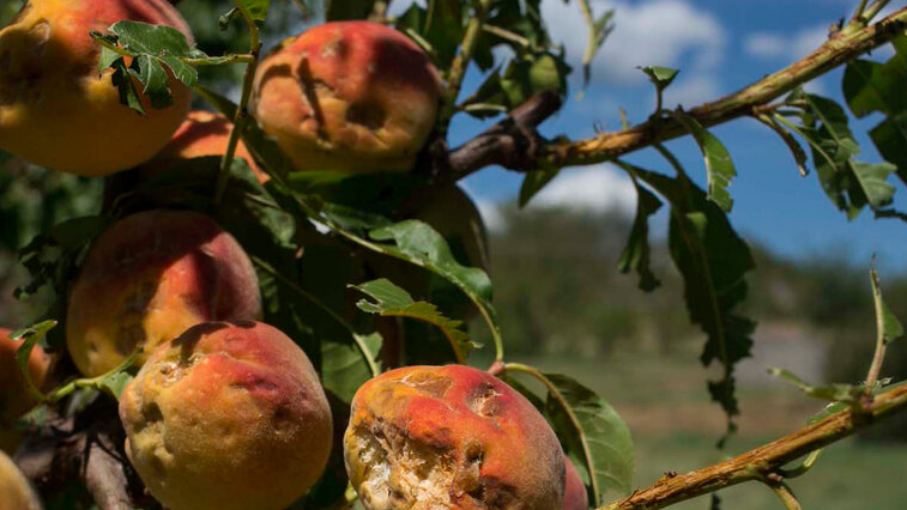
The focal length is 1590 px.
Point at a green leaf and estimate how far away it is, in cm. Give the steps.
Location: (711, 277)
Opposite edges: (682, 176), (736, 412)
Size in pixels = sqrt((736 - 682)^2 + (412 - 176)^2) = 242 px
Real size ≈ 8.6 cm
Depth = focal length * real size / size in pixels = 1590 * 8.6 / 242 = 56.5 cm
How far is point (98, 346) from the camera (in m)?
0.489
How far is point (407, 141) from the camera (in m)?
0.535
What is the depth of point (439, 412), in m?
0.431
